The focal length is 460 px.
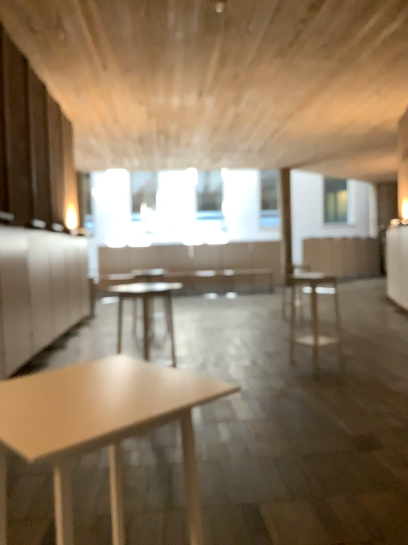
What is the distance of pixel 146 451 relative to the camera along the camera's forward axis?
3504mm

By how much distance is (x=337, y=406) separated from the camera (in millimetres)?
4363

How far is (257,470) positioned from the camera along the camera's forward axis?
3.19 meters

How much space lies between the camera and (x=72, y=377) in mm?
1380

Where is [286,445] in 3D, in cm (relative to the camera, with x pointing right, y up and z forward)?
(65, -139, 358)

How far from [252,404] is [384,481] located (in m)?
1.60

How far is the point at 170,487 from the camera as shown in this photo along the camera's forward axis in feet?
9.83

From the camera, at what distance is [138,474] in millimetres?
3152

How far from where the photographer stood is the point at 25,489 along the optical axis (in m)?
3.04

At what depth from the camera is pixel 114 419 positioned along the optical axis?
1.06 meters

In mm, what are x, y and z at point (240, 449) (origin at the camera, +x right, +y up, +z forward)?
(284, -1400, 3529)

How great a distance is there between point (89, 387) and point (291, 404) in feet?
11.5

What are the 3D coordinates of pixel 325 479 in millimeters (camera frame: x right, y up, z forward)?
(810, -1409, 3053)

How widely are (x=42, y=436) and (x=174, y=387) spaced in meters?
0.39

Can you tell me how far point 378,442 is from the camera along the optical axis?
3574 millimetres
